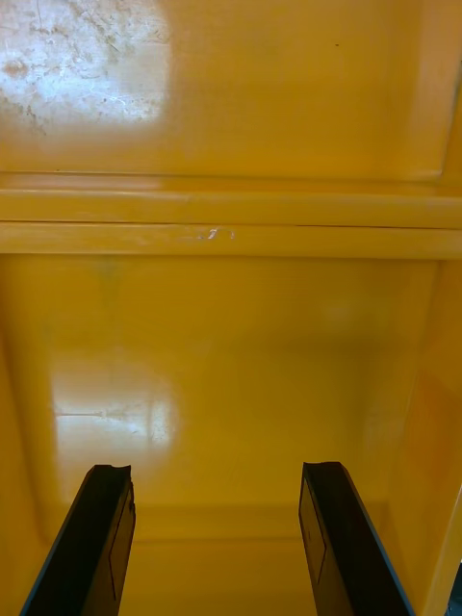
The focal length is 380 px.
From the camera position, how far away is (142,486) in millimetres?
308

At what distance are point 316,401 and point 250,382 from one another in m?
0.053

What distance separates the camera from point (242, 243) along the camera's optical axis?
181 mm

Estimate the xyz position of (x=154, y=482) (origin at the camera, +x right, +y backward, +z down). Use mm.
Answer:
(-55, -307, 150)

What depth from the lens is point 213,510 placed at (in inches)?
12.56

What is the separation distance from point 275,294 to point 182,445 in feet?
0.464

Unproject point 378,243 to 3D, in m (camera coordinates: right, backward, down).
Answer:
(0.076, -0.183, -0.027)

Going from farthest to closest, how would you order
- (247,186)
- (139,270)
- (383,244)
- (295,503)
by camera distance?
(295,503)
(139,270)
(247,186)
(383,244)

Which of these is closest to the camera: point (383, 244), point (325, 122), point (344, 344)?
point (383, 244)

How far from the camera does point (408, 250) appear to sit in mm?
184

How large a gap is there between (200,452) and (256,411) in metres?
0.057

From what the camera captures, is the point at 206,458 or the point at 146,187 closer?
the point at 146,187

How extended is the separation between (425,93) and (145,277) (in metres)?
0.203

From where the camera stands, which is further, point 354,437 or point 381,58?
point 354,437

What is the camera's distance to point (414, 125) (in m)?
0.225

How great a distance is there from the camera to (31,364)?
269 millimetres

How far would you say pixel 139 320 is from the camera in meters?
0.260

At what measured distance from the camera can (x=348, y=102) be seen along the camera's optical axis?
22.0 centimetres

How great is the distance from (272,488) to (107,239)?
0.249 m

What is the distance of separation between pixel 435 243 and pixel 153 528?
1.023 ft

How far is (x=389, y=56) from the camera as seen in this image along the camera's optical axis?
0.698 ft

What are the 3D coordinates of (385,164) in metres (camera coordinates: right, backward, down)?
(0.101, -0.232, -0.083)

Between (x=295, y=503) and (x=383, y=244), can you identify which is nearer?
(x=383, y=244)
